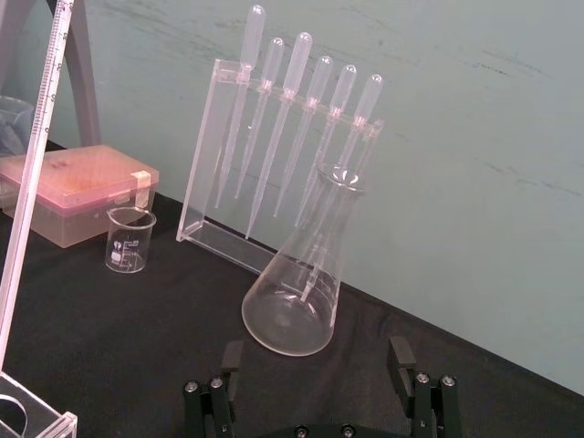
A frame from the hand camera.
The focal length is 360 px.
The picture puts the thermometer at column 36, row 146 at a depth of 0.150 m.
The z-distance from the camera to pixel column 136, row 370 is 0.245 m.
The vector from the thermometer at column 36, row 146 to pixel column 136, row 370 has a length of 0.164 m.
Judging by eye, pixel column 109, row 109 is 0.767 m from the camera.
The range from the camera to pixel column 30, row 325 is 0.249 m.
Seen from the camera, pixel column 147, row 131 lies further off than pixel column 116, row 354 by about 0.502 m.
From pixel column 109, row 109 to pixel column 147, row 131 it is 0.104 m.
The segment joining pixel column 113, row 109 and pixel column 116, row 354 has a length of 0.668 m.
